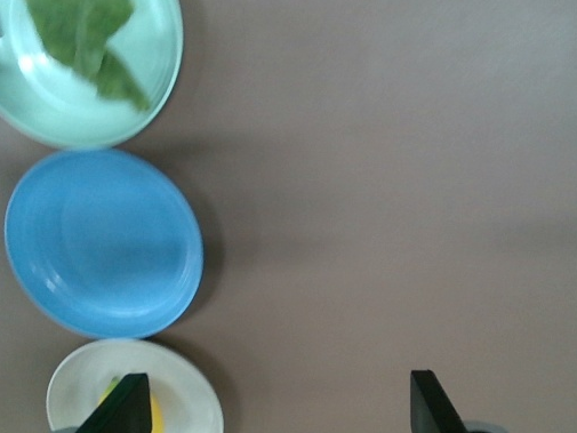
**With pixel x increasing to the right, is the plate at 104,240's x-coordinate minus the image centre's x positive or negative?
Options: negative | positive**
negative

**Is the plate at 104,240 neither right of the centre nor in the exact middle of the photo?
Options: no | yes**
yes

